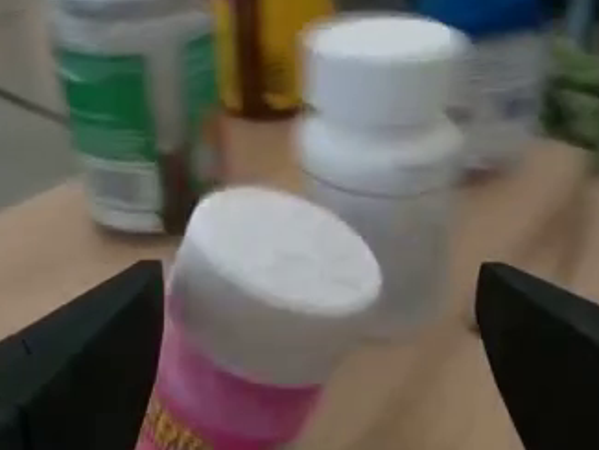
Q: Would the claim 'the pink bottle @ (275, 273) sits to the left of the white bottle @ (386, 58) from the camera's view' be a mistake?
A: no
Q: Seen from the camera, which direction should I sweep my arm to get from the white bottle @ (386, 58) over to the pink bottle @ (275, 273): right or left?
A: left
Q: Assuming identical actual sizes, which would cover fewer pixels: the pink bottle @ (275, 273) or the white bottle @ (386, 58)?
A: the white bottle
